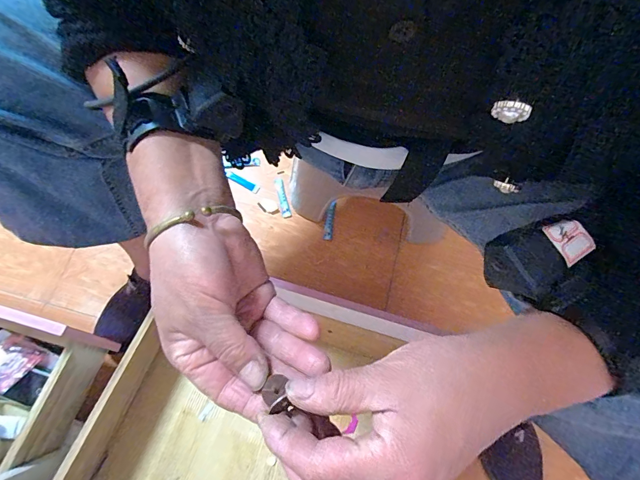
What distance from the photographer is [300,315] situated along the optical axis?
0.771 ft

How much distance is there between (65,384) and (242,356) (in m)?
0.412

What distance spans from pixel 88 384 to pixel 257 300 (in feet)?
1.453

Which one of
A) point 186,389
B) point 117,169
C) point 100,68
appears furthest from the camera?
point 186,389

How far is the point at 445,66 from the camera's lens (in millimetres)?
324

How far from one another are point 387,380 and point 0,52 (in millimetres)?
398

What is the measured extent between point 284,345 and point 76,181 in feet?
1.131

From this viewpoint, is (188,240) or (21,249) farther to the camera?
(21,249)

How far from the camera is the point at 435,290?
67.1 cm

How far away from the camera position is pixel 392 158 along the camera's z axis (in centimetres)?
31.9

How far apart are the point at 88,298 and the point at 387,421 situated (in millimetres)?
667

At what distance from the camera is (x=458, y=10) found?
30.4cm

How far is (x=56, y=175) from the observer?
409mm

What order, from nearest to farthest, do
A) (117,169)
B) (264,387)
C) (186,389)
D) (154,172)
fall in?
(264,387)
(154,172)
(117,169)
(186,389)

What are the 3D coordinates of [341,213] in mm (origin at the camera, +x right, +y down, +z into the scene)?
(43, -52, 706)

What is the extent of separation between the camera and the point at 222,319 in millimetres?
209

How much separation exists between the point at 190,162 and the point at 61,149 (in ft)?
0.737

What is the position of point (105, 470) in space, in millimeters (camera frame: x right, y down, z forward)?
(-282, 303, 519)

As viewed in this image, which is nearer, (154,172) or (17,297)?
(154,172)

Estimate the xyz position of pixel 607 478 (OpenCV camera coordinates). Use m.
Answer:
(0.294, 0.242, 0.387)

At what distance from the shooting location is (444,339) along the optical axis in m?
0.194

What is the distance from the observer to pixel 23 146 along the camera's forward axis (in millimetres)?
367

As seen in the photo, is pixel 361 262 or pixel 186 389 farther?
pixel 361 262
